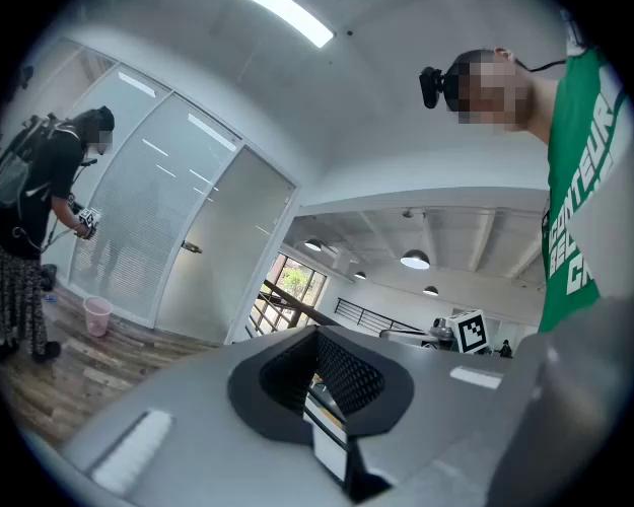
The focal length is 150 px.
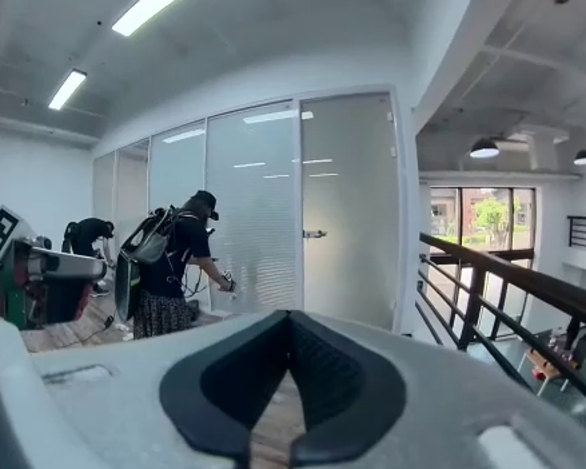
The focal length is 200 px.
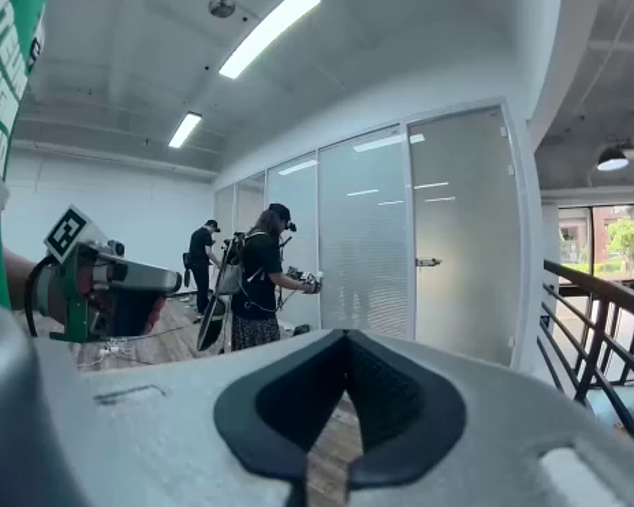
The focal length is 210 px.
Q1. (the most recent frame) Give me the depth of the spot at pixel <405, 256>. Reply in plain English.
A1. It's roughly 1.71 meters from the lens.

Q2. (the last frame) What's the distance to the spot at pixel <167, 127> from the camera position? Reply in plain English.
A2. It's roughly 3.52 meters from the lens.

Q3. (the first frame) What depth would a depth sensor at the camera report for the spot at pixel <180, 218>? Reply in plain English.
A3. It's 1.17 meters away.

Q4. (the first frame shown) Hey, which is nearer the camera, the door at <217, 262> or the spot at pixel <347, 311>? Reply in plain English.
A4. That's the door at <217, 262>.

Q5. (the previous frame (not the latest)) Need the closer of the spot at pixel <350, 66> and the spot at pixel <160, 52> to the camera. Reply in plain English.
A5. The spot at pixel <350, 66>, I think.

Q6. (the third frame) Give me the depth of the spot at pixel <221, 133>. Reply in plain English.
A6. Looks like 3.91 meters.

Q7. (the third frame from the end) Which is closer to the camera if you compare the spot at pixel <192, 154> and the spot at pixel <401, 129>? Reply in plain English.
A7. The spot at pixel <192, 154> is closer to the camera.

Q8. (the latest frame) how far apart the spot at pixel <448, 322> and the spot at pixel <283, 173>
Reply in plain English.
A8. Close to 2.67 meters.

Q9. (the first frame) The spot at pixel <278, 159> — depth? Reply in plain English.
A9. That's 1.72 meters.

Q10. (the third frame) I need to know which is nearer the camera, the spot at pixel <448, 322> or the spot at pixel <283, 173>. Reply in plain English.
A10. The spot at pixel <448, 322> is nearer.

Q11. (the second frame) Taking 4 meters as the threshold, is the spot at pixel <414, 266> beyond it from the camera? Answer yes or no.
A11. No

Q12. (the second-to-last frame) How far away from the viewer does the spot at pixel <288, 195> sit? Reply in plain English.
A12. The spot at pixel <288, 195> sits about 1.83 meters away.

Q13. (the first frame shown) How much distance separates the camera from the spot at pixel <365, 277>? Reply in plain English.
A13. Close to 5.84 meters.

